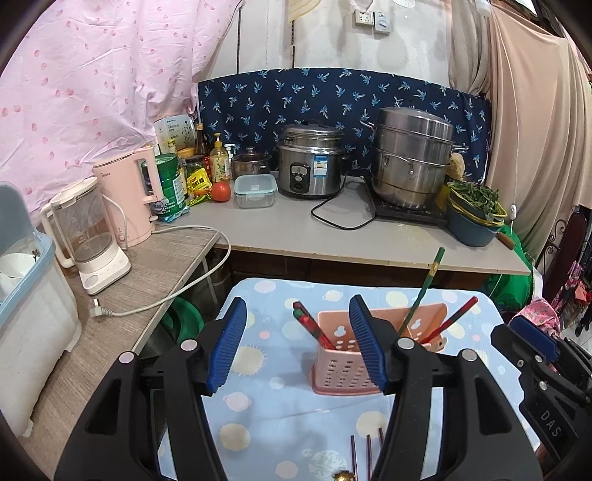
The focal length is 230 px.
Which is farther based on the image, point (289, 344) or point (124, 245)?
point (124, 245)

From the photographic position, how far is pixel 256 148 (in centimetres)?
107.2

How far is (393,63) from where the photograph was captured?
78.2 cm

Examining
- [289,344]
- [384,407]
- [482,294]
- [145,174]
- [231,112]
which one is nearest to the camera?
[384,407]

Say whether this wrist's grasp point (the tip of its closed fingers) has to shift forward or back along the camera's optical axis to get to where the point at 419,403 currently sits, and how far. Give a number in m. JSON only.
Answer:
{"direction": "back", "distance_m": 0.086}

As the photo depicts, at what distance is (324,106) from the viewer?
0.87 meters

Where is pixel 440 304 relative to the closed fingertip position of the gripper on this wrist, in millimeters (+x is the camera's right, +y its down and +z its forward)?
(206, 57, 140)

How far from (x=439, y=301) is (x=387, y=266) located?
194 millimetres

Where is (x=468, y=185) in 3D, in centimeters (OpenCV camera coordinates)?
(53.5, -17.1, 54.6)

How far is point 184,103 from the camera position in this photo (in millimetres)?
849

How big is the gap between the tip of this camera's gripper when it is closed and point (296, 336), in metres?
0.30

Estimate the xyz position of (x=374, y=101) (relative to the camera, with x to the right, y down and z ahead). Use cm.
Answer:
(33.6, -60.1, 81.5)

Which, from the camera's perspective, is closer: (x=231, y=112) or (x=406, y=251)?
(x=406, y=251)

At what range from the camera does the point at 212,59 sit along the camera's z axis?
0.86m

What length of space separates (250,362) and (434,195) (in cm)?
73.8

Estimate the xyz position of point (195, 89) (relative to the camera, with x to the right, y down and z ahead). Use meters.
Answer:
(-0.501, -0.741, 0.861)

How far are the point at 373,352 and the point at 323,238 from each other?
0.54m

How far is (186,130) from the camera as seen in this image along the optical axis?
906mm

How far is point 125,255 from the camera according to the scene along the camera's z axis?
0.43m

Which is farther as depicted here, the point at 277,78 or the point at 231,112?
the point at 231,112

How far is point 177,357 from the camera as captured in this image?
64 mm

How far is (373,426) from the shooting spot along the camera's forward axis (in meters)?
0.24

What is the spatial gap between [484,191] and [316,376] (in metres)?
0.68

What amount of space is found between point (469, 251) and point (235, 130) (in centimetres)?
112.6

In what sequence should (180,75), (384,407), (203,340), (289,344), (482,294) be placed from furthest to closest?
(180,75)
(482,294)
(289,344)
(384,407)
(203,340)

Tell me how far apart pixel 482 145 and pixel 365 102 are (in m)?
0.59

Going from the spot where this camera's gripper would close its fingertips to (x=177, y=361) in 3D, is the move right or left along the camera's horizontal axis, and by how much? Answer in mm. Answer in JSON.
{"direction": "left", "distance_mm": 41}
